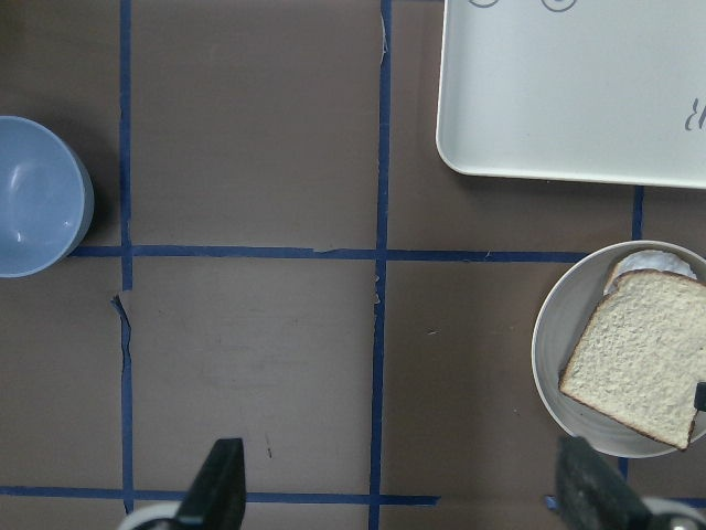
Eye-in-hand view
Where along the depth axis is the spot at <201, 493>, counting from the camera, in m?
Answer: around 0.117 meters
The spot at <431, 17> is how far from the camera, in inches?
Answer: around 18.5 inches
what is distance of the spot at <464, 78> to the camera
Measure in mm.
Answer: around 472 millimeters
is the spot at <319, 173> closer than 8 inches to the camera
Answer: no
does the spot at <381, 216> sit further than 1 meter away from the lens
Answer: no
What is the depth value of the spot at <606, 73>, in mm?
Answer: around 471 millimeters
